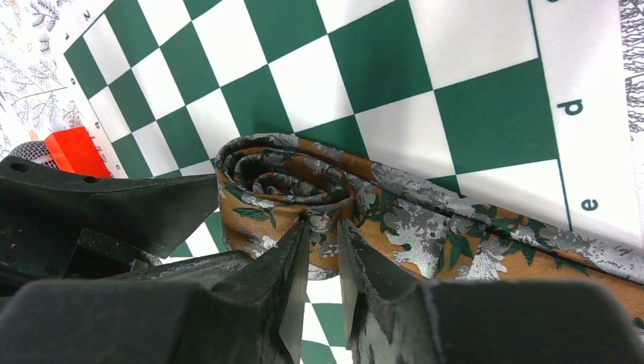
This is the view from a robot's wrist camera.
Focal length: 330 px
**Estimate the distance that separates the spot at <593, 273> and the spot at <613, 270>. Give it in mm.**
7 millimeters.

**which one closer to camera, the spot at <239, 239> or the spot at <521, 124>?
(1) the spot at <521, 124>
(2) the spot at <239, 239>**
(1)

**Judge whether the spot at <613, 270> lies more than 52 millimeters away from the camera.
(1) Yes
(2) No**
(1)

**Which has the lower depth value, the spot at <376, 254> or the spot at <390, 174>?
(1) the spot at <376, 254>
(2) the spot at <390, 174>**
(1)

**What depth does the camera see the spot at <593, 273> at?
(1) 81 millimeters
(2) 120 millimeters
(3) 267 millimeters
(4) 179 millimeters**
(2)

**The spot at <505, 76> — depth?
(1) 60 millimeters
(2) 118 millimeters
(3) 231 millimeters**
(2)

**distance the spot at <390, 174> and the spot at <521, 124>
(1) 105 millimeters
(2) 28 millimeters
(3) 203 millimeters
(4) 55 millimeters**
(4)

